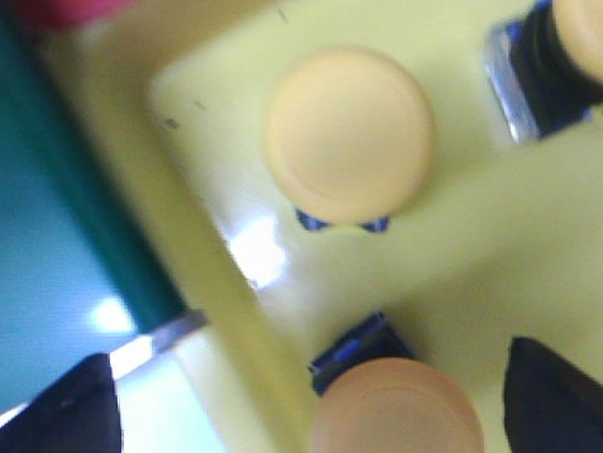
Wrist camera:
### Which direction of camera yaw, right or left, would bring the yellow tray seen at (569, 239) closer to the middle of the image?
Right.

### In photo terms, if a rope tied to the yellow tray seen at (569, 239) is pulled rightwards, does the yellow tray seen at (569, 239) move away from the centre or toward the centre?
Away from the centre.

